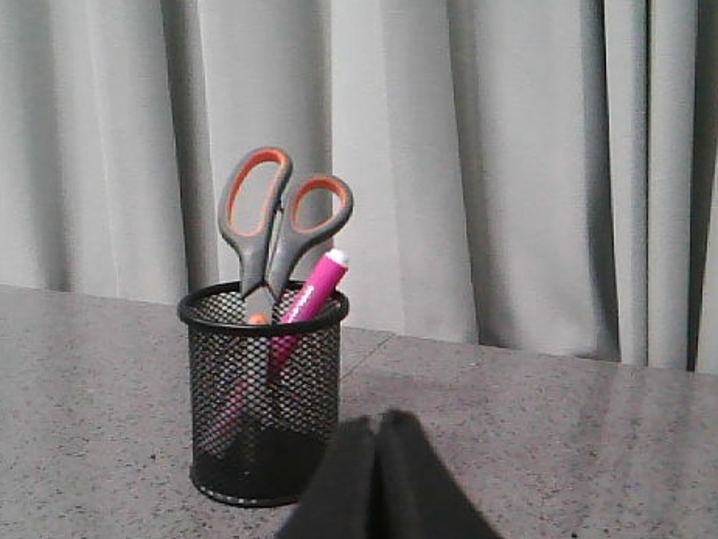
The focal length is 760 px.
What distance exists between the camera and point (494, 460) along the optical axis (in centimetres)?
43.7

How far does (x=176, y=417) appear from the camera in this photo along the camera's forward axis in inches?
19.36

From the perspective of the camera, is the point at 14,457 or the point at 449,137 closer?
the point at 14,457

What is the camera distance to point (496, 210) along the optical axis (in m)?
0.644

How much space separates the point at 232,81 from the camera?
0.665m

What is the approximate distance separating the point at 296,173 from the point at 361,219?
82 millimetres

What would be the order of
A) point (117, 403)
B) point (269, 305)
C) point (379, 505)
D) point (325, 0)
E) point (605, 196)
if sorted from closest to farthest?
point (379, 505) → point (269, 305) → point (117, 403) → point (605, 196) → point (325, 0)

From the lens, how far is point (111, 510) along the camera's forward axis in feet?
1.265

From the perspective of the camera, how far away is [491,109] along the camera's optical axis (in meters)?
0.626

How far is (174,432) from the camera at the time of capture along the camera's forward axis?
1.547 feet

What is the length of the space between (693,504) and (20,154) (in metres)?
0.684

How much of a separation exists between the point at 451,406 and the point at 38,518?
0.257m

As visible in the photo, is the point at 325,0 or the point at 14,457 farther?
the point at 325,0

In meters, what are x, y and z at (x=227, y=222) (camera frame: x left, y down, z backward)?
(0.077, -0.028, -0.451)

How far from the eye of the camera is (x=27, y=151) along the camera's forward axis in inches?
30.76

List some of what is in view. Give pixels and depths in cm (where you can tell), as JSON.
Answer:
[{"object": "bin", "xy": [261, 393], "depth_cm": 38.2}, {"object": "scissors", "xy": [277, 222]}, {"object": "pen", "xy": [316, 288], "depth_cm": 42.5}]

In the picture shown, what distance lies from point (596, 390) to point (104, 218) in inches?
20.24

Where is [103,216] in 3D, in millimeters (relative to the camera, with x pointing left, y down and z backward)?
(261, -54, -789)
